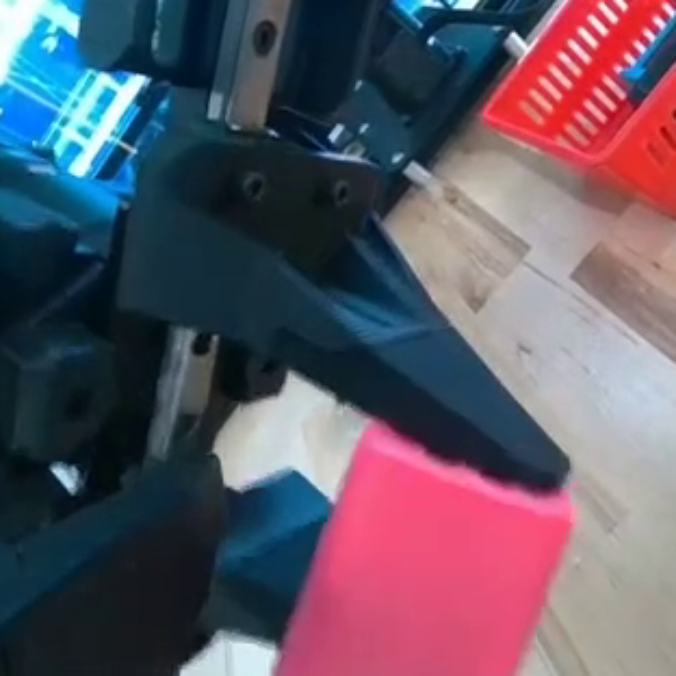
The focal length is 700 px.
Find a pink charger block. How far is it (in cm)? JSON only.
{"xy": [445, 542], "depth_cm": 9.6}
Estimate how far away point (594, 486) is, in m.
0.249
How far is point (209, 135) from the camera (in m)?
0.119
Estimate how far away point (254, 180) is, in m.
0.121
